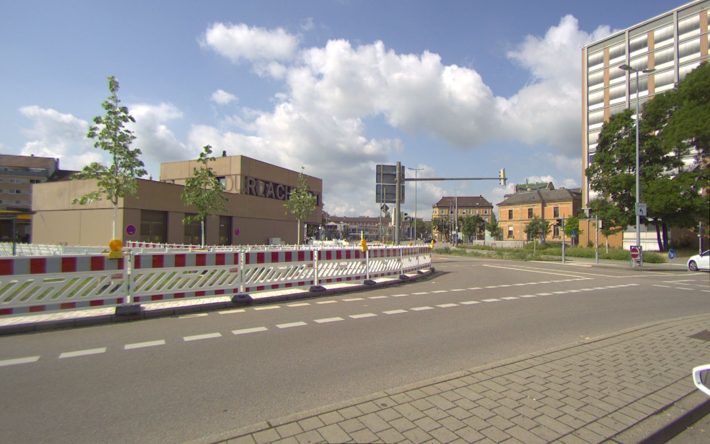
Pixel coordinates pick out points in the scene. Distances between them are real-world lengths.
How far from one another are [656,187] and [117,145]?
44464 millimetres

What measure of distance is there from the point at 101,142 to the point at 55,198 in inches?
641

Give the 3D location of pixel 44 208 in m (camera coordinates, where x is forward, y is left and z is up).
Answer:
(22.98, 19.78, 0.97)

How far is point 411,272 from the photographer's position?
46.7 feet

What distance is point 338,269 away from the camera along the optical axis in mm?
15725

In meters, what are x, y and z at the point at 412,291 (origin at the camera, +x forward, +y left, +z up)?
(9.60, -1.45, -1.70)

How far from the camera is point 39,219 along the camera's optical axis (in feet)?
76.0

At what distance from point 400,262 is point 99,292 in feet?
29.6

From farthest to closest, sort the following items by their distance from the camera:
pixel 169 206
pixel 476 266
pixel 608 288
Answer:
pixel 169 206 > pixel 476 266 > pixel 608 288

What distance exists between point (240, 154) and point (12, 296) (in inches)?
801

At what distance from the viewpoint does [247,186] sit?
29.4 m

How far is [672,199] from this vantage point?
1381 inches

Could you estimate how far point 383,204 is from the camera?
23371mm

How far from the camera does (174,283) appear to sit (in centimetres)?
1155

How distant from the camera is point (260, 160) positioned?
30843 mm

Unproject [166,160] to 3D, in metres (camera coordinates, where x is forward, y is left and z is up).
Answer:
(31.67, 16.67, 5.40)

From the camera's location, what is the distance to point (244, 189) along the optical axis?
1149 inches

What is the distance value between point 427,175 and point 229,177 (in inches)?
608

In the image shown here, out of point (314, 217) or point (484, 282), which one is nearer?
point (484, 282)

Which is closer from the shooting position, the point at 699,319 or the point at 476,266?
the point at 699,319

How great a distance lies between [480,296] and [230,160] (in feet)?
80.8

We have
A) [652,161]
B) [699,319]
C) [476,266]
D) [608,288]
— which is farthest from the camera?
[652,161]

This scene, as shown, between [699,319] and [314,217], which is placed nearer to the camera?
[699,319]
